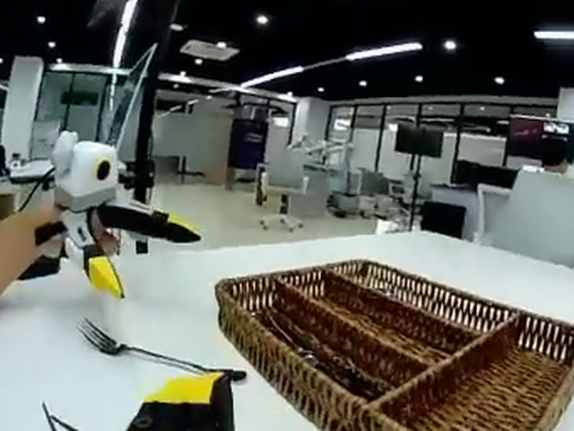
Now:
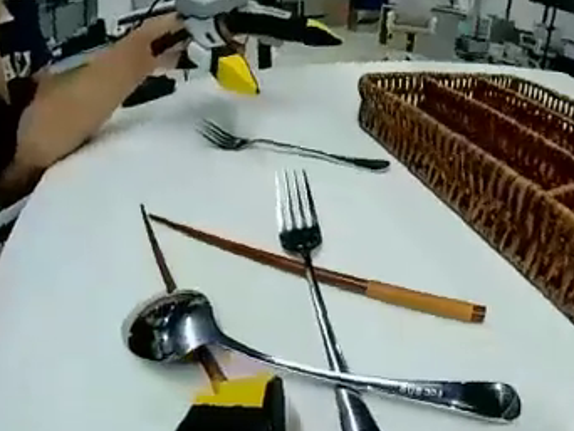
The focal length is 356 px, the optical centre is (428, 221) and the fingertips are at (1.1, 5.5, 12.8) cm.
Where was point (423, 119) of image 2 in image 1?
[267, 338]
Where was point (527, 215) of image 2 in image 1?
[359, 424]
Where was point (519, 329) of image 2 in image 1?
out of view
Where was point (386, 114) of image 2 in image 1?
[239, 326]
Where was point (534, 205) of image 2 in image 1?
[362, 417]
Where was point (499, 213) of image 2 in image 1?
[339, 421]
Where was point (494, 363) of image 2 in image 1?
out of view
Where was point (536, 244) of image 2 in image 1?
out of view
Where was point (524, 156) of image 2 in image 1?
[366, 354]
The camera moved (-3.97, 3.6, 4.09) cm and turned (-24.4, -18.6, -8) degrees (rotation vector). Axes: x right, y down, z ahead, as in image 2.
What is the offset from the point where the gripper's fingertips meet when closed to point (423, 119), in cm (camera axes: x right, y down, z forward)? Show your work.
Match in image 1: (267, 338)
Lens distortion: too large to triangulate
Estimated depth ≈ 25.7 cm
Right of the camera ≈ -0.3 cm
Down from the camera ≈ -7.6 cm
Offset = (right, down, depth) − fingertips = (-0.3, -7.6, 25.7) − (1.1, 5.5, 12.8) = (-1.4, -13.1, 12.9) cm
Between the fingers? no
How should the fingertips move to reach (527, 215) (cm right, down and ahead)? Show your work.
Match in image 1: (359, 424)
Lens distortion: too large to triangulate
Estimated depth ≈ 19.3 cm
Right of the camera = (x − centre x) × depth ÷ focal length = (527 − 428) × 19.3 ÷ 356 = 5.4 cm
Down from the camera = (y − centre y) × depth ÷ focal length = (215 − 221) × 19.3 ÷ 356 = -0.3 cm
Offset = (right, down, depth) − fingertips = (5.4, -0.3, 19.3) − (1.1, 5.5, 12.8) = (4.3, -5.8, 6.5) cm
Between the fingers? no
